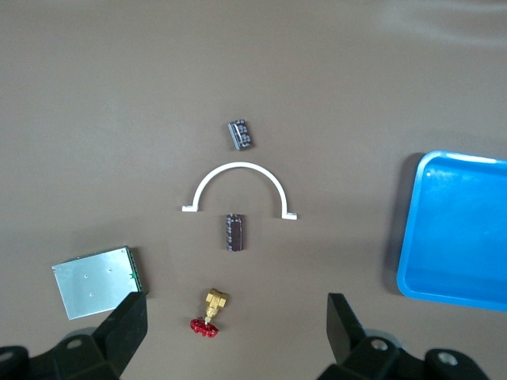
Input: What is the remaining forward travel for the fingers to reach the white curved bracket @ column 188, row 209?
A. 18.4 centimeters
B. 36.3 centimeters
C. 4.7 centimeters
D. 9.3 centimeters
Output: B
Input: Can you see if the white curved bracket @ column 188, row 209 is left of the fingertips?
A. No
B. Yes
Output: B
